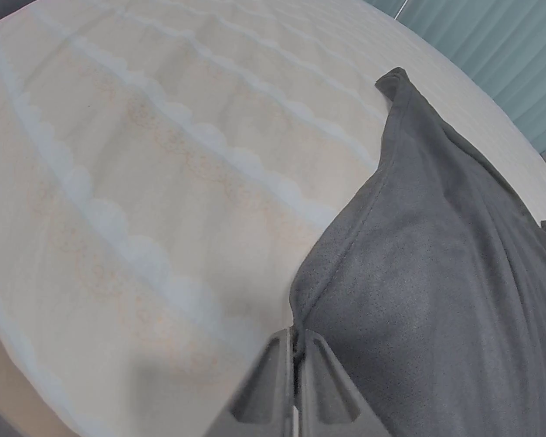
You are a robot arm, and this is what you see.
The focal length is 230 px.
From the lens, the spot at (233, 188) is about 12.0 centimeters away.
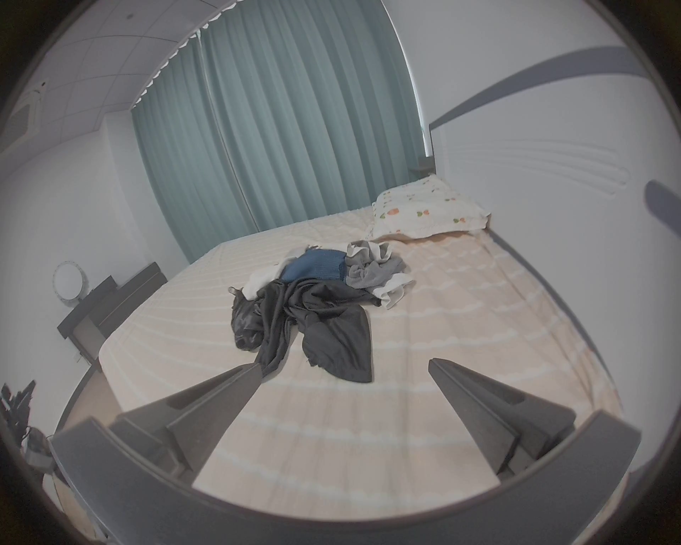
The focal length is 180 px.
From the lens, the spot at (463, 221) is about 53.5 centimeters away.
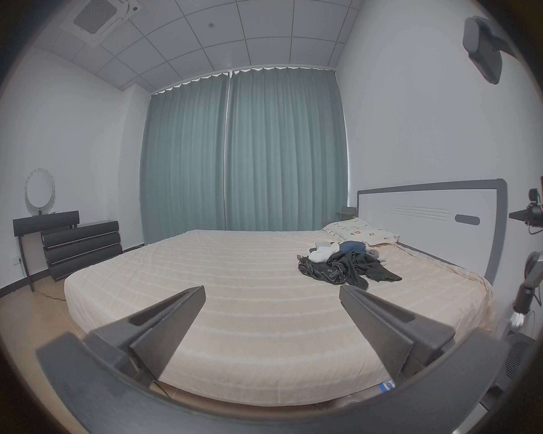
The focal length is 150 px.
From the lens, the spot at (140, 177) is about 197.4 centimeters away.
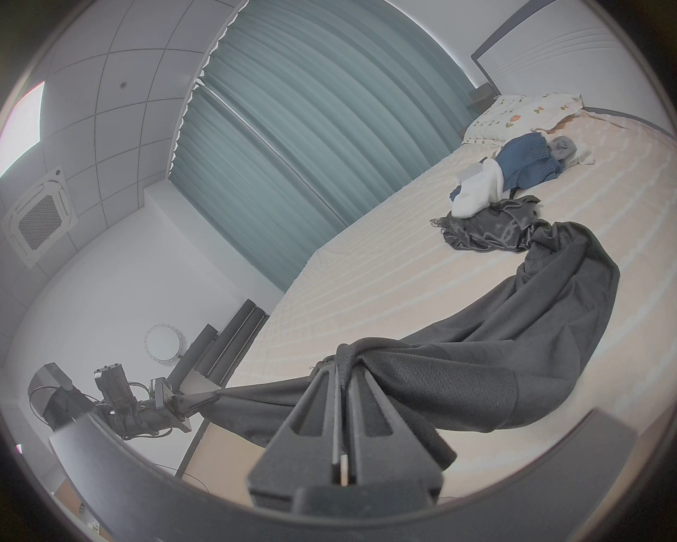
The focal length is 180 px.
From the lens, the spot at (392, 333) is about 36.5 centimeters away.
